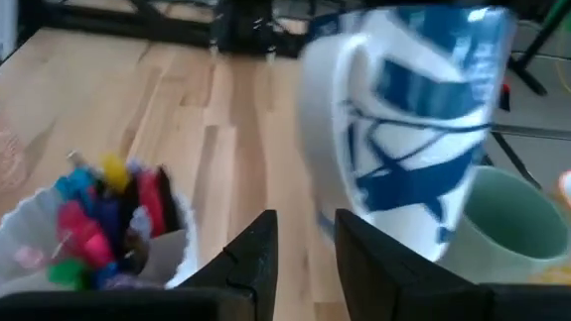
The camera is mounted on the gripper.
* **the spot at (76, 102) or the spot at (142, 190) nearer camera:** spot at (142, 190)
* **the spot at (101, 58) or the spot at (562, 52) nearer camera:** spot at (101, 58)
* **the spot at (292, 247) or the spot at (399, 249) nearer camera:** spot at (399, 249)
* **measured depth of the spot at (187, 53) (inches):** 23
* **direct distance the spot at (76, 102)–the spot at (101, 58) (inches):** 5
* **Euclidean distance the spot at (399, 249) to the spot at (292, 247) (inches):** 11
